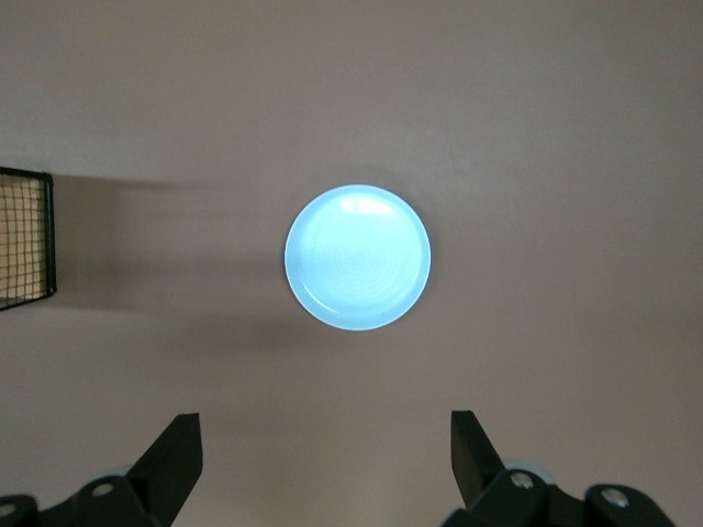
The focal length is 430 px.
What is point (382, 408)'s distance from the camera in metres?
0.583

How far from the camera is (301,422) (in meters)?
0.584

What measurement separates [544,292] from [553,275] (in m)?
0.026

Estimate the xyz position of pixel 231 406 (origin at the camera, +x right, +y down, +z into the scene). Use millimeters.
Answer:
(-168, 193, 579)

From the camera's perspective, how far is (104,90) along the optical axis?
52.3 cm

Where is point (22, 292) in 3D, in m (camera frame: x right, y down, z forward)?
(-0.396, 0.033, 0.503)

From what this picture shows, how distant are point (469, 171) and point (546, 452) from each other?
40.7 centimetres

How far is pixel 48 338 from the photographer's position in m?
0.562

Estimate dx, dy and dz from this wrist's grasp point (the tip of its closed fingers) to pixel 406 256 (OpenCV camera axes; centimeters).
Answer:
(7.9, -7.1, 38.7)

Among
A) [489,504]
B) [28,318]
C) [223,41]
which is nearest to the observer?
[489,504]

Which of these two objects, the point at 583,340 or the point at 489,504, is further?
the point at 583,340

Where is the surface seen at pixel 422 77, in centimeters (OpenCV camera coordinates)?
(8.5, -23.4, 52.7)

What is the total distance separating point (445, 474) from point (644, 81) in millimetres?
582

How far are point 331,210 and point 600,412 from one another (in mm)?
465

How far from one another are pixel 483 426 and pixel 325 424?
21.9cm

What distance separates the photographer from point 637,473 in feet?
1.971

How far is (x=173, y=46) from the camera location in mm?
518

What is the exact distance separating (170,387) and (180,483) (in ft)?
1.617

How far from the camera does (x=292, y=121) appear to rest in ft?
1.745

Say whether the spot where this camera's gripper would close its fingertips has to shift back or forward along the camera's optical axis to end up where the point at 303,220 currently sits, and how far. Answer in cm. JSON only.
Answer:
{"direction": "forward", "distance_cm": 37.6}

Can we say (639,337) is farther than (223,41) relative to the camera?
Yes

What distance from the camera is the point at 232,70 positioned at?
1.716 ft

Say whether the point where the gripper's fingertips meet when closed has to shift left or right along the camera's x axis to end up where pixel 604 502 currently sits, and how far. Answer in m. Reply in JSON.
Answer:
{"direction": "right", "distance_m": 0.067}

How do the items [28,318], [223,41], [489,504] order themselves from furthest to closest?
1. [28,318]
2. [223,41]
3. [489,504]

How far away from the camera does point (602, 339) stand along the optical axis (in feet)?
1.883

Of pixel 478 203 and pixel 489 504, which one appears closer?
pixel 489 504

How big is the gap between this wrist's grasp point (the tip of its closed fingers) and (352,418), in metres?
0.447
